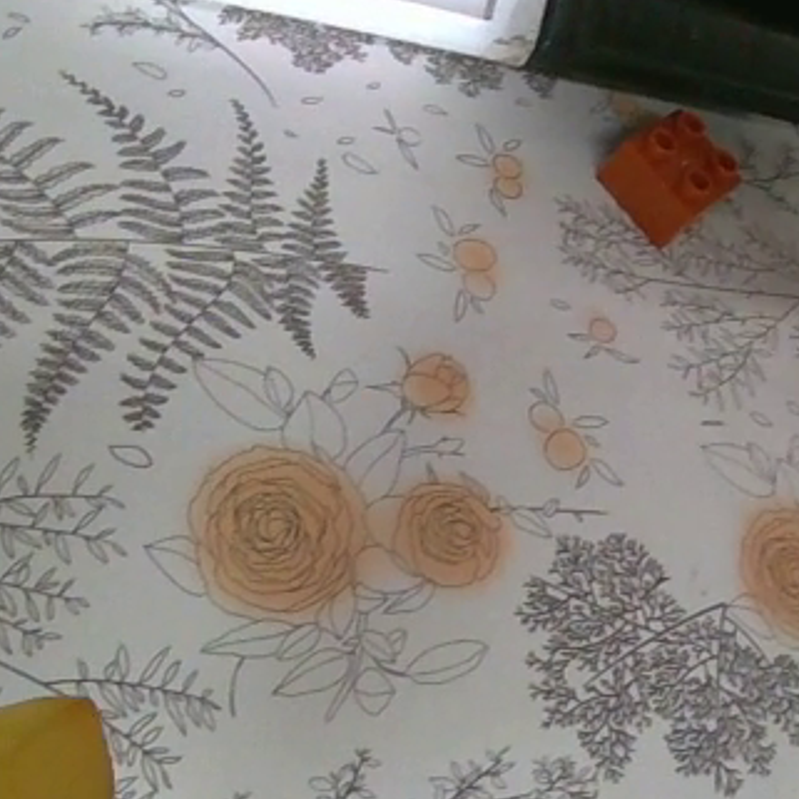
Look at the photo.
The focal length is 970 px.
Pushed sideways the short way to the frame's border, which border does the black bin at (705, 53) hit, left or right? right
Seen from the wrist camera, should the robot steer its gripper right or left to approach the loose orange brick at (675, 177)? right
